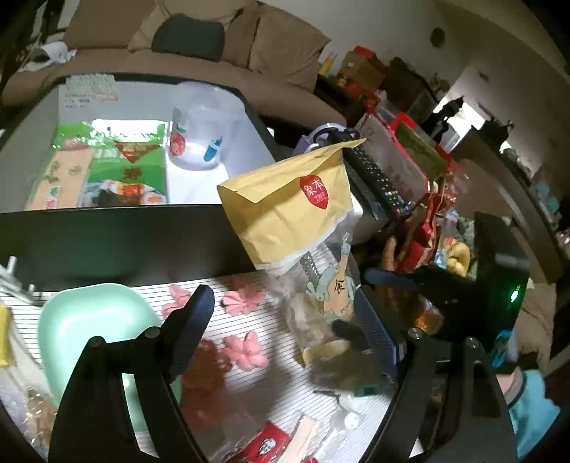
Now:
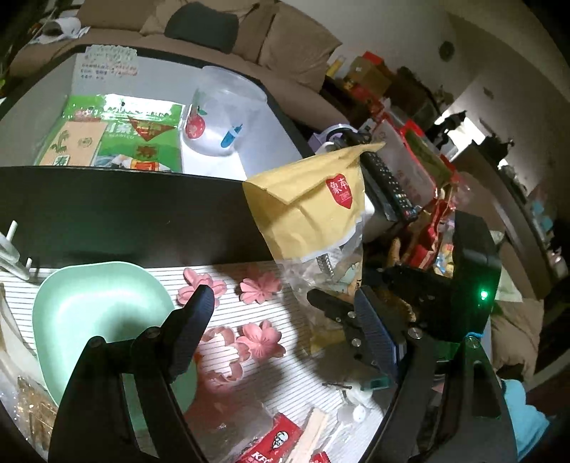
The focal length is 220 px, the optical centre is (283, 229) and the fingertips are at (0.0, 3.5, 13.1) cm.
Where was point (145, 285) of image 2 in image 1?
[134, 303]
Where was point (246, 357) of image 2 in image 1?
[230, 368]
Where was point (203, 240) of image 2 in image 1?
[188, 257]
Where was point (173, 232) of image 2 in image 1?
[159, 252]
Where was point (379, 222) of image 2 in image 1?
[369, 222]
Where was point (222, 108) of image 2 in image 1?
[200, 123]
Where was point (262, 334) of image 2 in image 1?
[244, 345]
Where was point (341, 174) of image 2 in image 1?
[316, 175]
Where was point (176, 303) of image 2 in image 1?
[162, 319]
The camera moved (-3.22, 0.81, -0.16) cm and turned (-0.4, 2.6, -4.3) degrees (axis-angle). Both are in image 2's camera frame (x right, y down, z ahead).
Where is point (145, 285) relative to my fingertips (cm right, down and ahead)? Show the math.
In image 1: (134, 303)
Lens distortion: too large to triangulate
Estimated depth: about 14.8 cm
Right of the camera: about -11.1 cm
Down from the camera: about 4.6 cm
From the fingertips = (right, down, depth) - fingertips = (-11.1, 4.6, 14.8) - (0.0, 3.5, 13.1) = (-11.1, 1.1, 1.7) cm
Between the fingers? no
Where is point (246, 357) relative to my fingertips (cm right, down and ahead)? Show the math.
In image 1: (230, 368)
Lens distortion: too large to triangulate
Estimated depth: about 16.7 cm
Right of the camera: about -3.2 cm
Down from the camera: about 11.2 cm
From the fingertips = (right, down, depth) - fingertips = (-3.2, 11.2, 16.7) - (0.0, 3.5, 13.1) = (-3.2, 7.7, 3.6) cm
Between the fingers? no
